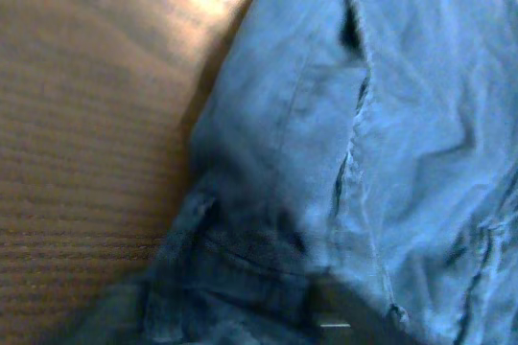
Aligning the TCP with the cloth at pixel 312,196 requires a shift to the right.
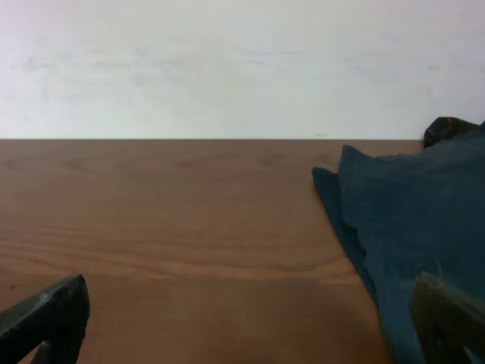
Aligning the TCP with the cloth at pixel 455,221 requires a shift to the right.
